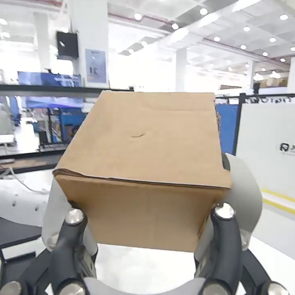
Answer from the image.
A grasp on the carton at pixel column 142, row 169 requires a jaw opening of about 78 mm.
